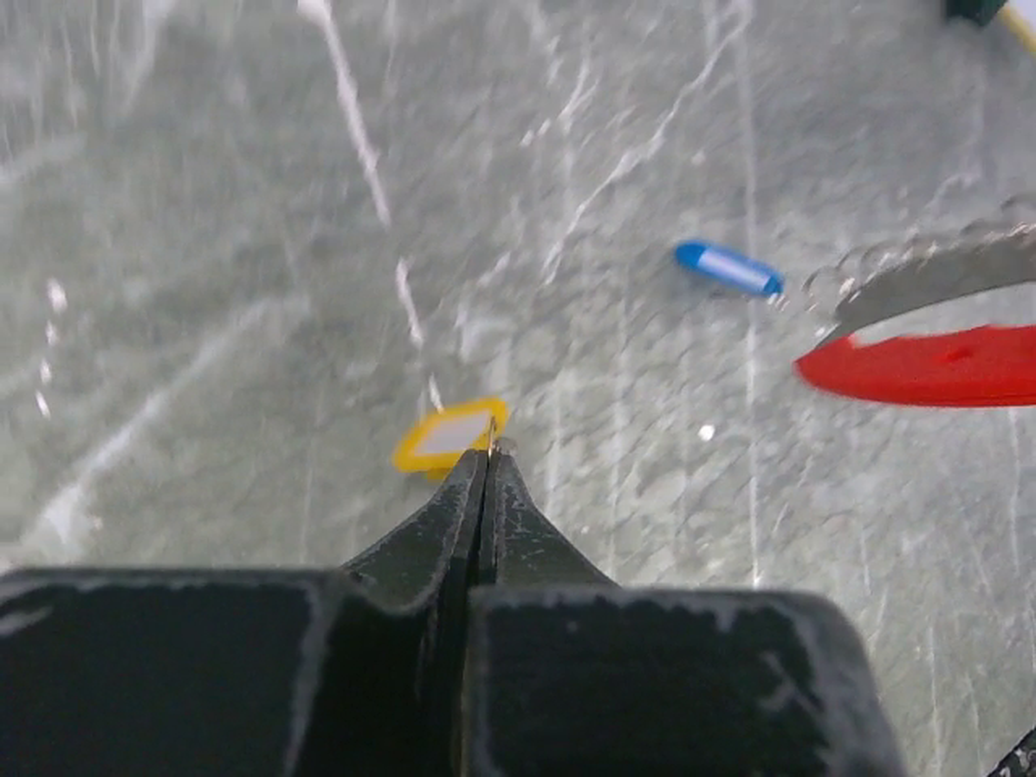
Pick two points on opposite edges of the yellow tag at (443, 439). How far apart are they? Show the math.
Actual span ≈ 4.5 cm
Opposite edges: (400, 470), (501, 399)
Apparent span = √((501 - 400)² + (470 - 399)²) = 123 px
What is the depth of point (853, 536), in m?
0.312
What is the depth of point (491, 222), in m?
0.244
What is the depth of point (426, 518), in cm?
10.1
